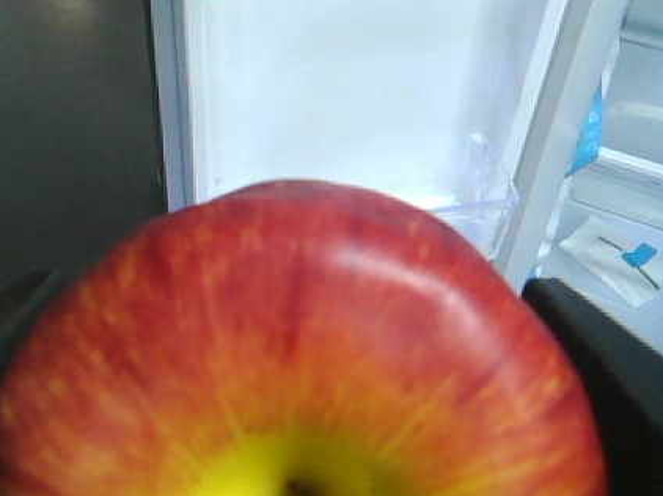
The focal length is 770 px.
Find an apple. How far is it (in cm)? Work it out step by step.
Location: (294, 361)
Opposite edges: (11, 359), (566, 359)
Apparent size = 566 − 11 = 555 px
True size ≈ 6.3 cm
Distance = focal length × true size ÷ apparent size = 770 × 6.3 ÷ 555 = 8.7 cm
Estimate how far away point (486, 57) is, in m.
0.70
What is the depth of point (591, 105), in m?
0.92
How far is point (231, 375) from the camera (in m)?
0.08
